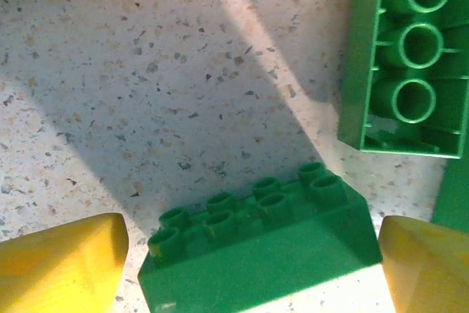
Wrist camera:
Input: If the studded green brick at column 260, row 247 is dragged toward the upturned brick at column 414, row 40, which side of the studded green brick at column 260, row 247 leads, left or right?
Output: right
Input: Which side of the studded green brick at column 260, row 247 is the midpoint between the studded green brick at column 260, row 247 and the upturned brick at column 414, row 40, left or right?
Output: right
